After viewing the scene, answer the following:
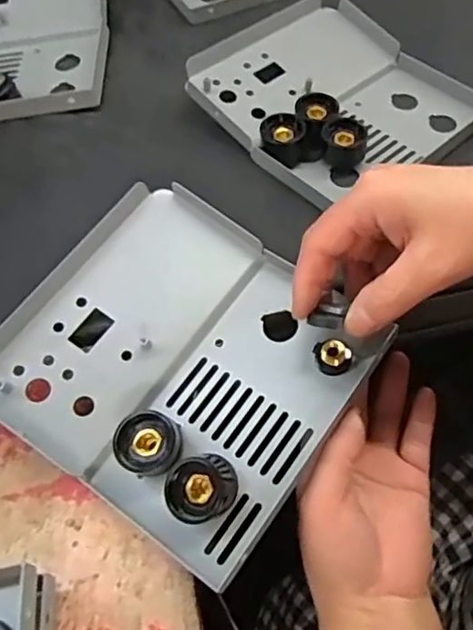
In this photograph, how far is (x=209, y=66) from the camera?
1.423ft

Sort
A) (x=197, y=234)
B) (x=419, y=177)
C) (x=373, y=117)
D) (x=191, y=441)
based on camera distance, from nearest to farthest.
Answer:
1. (x=419, y=177)
2. (x=191, y=441)
3. (x=197, y=234)
4. (x=373, y=117)

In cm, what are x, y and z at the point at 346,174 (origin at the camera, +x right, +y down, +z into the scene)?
(7.5, -9.5, 39.6)

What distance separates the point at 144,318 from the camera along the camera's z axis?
1.129 ft

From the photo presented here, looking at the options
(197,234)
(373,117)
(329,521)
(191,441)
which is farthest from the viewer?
(373,117)

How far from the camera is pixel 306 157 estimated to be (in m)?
0.406

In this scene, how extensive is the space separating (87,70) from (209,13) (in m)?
0.117

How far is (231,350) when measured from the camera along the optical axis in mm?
337

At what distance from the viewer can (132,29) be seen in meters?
0.505

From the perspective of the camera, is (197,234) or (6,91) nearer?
(197,234)

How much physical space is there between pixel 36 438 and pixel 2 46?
1.143ft

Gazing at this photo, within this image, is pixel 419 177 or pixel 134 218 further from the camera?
pixel 134 218

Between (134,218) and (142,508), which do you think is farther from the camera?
(134,218)

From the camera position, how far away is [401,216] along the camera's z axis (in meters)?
0.258

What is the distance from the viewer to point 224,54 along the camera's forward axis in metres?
0.444

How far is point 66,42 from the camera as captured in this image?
1.634 ft

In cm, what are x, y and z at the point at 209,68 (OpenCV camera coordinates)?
(-1.8, -17.7, 43.4)

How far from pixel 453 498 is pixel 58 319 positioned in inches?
11.28

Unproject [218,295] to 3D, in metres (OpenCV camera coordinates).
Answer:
(-0.009, -0.012, 0.350)

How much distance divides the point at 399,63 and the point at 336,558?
362mm

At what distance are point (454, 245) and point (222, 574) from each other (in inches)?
7.26

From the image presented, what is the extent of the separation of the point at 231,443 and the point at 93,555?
82mm

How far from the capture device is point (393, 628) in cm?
27.8
